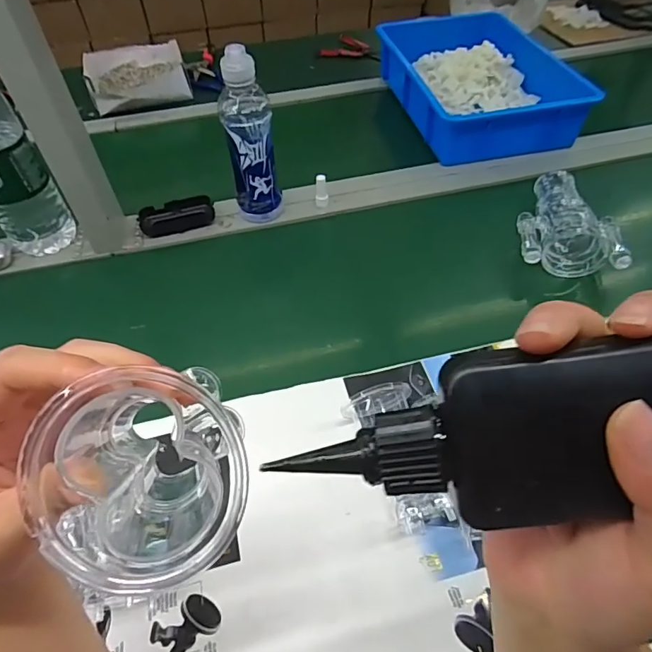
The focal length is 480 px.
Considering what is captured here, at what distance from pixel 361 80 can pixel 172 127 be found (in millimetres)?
442

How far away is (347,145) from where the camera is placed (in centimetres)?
105.9

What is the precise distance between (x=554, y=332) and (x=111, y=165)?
103.4 cm

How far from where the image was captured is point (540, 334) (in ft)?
0.417

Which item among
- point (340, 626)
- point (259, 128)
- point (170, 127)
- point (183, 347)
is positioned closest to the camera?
point (340, 626)

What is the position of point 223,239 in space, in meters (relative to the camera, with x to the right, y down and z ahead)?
(-0.158, -0.134, 0.735)

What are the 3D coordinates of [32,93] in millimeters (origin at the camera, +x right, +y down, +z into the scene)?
(-319, -253, 520)

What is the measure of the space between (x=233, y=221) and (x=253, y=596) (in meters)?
0.522

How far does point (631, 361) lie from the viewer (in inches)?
5.06

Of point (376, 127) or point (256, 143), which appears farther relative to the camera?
point (376, 127)

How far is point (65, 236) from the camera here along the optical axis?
0.720m

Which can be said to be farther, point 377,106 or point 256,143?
point 377,106

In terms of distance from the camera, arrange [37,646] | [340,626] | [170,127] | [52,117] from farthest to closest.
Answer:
1. [170,127]
2. [52,117]
3. [340,626]
4. [37,646]

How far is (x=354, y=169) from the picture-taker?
1080mm

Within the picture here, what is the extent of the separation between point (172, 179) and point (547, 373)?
1.028 meters

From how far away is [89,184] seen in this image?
0.618 meters

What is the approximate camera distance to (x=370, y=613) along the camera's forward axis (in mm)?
384

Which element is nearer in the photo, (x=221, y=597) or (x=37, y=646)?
(x=37, y=646)

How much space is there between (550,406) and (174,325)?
29.02 inches

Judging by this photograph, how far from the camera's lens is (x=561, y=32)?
1.206 m

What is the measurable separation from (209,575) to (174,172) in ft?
2.791

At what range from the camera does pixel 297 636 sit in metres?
0.378

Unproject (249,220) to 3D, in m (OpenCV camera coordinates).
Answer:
(-0.119, -0.164, 0.743)
